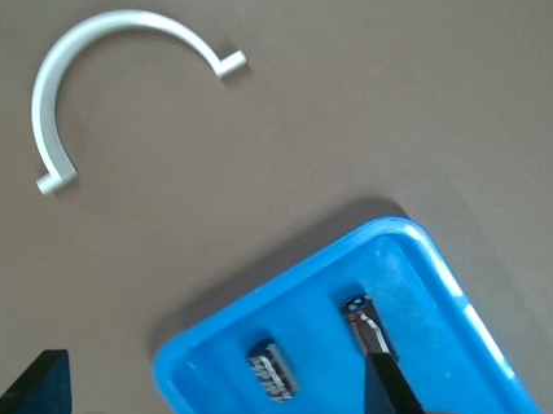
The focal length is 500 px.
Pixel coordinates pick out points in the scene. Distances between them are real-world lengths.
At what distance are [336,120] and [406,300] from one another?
6.62 inches

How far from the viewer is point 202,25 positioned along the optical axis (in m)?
0.40

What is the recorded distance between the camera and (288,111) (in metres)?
0.41

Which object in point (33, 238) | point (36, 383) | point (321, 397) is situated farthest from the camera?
point (321, 397)

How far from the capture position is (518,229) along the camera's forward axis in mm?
433

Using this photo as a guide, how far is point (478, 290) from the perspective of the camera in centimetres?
44.6

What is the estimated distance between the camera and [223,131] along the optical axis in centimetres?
41.5

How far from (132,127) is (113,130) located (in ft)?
0.06

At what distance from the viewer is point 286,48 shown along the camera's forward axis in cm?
39.9

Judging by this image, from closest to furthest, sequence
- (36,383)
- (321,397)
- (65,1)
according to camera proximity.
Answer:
(36,383)
(65,1)
(321,397)

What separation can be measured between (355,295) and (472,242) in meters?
0.11

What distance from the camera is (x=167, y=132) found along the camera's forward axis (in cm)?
41.5

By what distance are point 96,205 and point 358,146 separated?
0.753 ft

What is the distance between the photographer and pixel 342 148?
418 millimetres

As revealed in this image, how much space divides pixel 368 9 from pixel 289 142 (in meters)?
0.12

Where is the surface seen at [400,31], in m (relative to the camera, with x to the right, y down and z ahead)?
(0.098, -0.139, 0.396)

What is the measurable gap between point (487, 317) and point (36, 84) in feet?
1.40

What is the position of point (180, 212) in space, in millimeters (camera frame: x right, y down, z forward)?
(-83, 5, 431)

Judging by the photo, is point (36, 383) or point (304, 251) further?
point (304, 251)

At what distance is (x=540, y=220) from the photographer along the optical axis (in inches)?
16.97

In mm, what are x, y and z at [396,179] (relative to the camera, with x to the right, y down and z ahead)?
(100, -24, 424)

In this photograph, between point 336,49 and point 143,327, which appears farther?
point 143,327

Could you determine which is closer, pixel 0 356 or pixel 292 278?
pixel 292 278
